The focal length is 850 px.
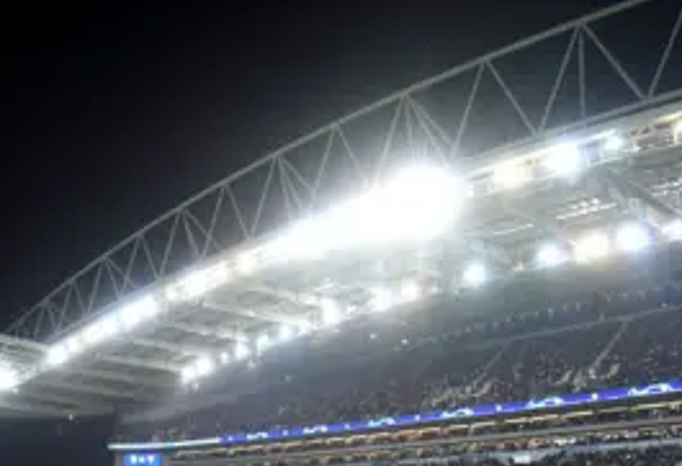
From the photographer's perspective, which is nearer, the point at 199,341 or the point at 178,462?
the point at 199,341

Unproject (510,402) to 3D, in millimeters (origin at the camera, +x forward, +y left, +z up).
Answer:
(53669, -10243, -10581)

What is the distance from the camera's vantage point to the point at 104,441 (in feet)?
233

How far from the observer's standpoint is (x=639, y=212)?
34568mm

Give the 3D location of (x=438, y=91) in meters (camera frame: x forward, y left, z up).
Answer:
(37.05, -3.75, 5.56)

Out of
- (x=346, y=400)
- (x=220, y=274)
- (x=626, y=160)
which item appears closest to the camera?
(x=626, y=160)

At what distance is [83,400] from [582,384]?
36.6 meters

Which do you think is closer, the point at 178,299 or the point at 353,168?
the point at 353,168

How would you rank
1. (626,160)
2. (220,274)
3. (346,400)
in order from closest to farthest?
(626,160), (220,274), (346,400)

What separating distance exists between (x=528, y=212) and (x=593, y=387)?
20.2 metres

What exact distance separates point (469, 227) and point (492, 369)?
81.7 feet

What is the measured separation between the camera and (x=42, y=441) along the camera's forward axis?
7075cm

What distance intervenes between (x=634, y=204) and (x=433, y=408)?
2596 cm

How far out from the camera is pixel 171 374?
59.9 meters

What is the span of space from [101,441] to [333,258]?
135ft

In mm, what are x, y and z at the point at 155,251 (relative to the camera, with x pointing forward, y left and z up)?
(60913, 13451, -1303)

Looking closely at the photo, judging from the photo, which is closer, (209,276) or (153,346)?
(209,276)

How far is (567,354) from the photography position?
57667mm

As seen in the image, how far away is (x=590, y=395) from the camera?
164ft

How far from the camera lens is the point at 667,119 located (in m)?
27.7

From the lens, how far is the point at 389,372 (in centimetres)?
6547

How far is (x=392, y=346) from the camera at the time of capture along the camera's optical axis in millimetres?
66240

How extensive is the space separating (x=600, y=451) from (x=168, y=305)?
27.6 m
